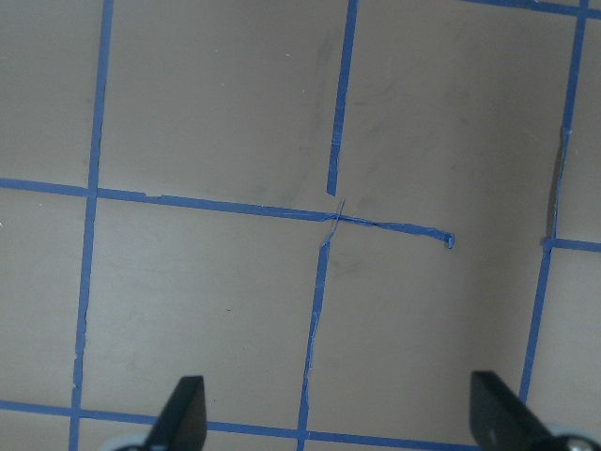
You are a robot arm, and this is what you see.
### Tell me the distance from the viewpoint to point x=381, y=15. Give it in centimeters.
44.1

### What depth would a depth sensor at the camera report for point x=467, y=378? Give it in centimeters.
47.8

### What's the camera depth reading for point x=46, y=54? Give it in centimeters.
43.6

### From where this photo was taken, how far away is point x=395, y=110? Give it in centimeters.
45.0

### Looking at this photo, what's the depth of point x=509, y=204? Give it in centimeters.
46.2

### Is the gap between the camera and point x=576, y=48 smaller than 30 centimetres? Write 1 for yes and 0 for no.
0

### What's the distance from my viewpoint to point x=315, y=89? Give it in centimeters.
44.6

